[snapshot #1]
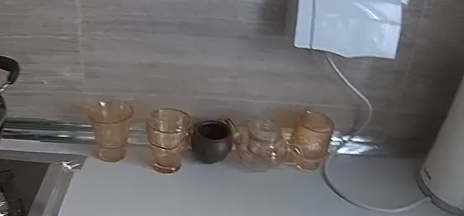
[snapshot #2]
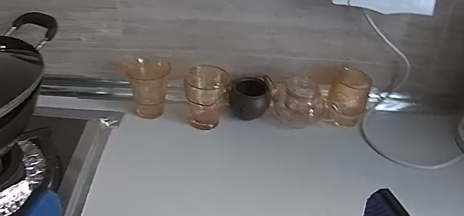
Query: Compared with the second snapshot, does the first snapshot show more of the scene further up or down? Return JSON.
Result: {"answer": "up"}
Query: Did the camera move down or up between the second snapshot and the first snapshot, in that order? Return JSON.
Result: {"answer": "up"}
